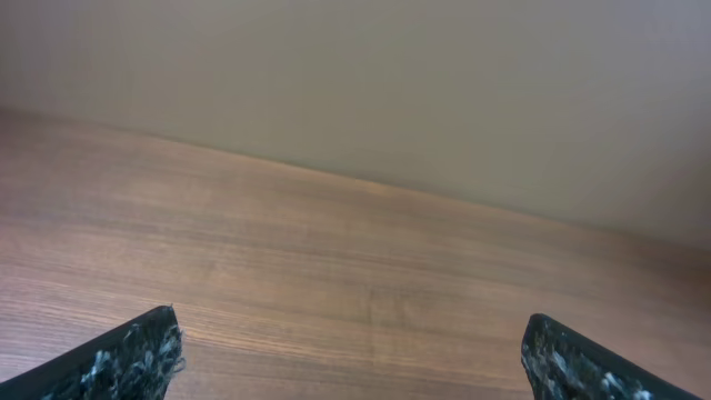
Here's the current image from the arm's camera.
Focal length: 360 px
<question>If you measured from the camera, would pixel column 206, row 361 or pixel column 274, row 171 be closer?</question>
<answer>Measured from the camera, the closer of pixel column 206, row 361 and pixel column 274, row 171 is pixel column 206, row 361.</answer>
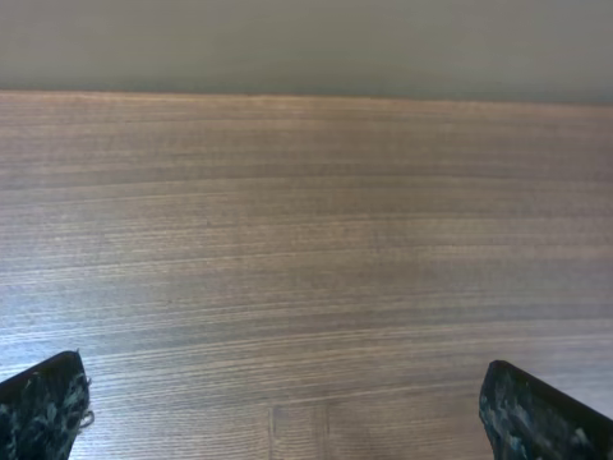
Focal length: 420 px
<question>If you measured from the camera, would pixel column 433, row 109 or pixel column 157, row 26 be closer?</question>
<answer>Measured from the camera, the closer of pixel column 433, row 109 and pixel column 157, row 26 is pixel column 157, row 26.</answer>
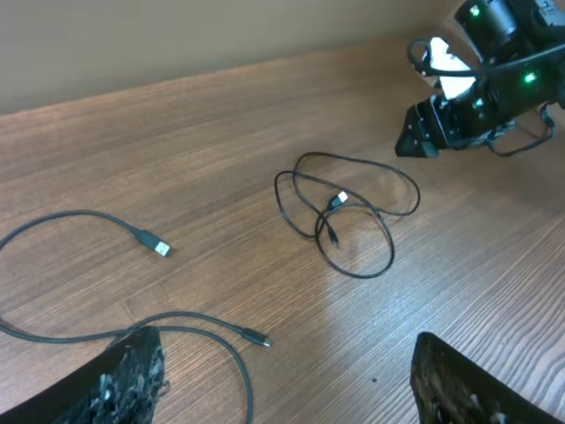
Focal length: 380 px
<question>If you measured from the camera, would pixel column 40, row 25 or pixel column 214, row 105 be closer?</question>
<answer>Measured from the camera, the closer of pixel column 40, row 25 and pixel column 214, row 105 is pixel column 40, row 25.</answer>
